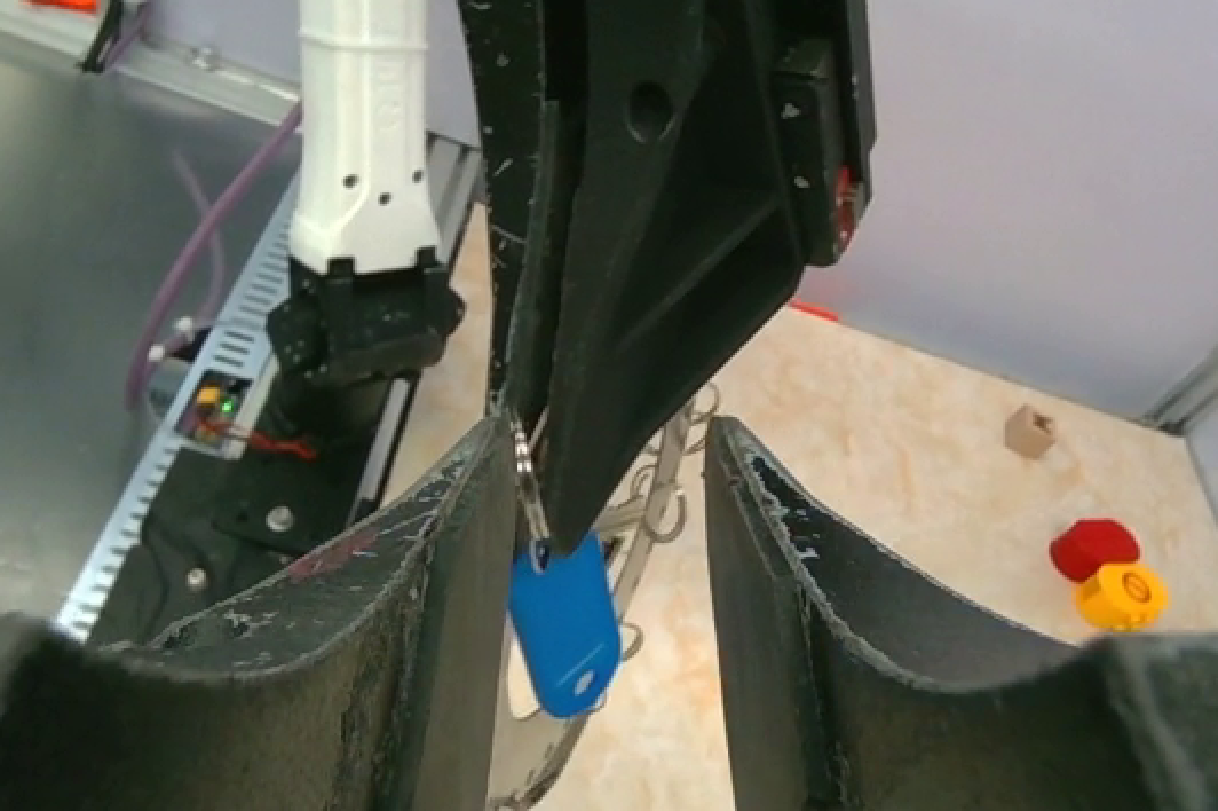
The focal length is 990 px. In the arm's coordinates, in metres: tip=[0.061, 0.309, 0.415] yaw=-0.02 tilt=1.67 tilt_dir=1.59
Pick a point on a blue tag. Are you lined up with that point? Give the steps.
Blue tag: pixel (566, 628)
Going straight down, the gripper lands: below the picture
Offset right in the picture ≈ 0.013 m
Offset up in the picture ≈ 0.000 m
Picture right, in the arm's axes = (cos(yaw), sin(yaw)) = (cos(-0.02), sin(-0.02)) = (1.000, -0.020)
Picture up, in the arm's axes = (-sin(yaw), cos(yaw)) = (0.020, 1.000)
Move = offset right · picture right + offset up · picture up = 0.013 · (1.000, -0.020) + 0.000 · (0.020, 1.000) = (0.013, 0.000) m
Goal = tip + move = (0.061, 0.309) + (0.013, 0.000) = (0.074, 0.309) m
Length of the move = √(0.013² + 0.000²) = 0.013 m
Lined up (within 0.02 m)? 0.013 < 0.02, so yes
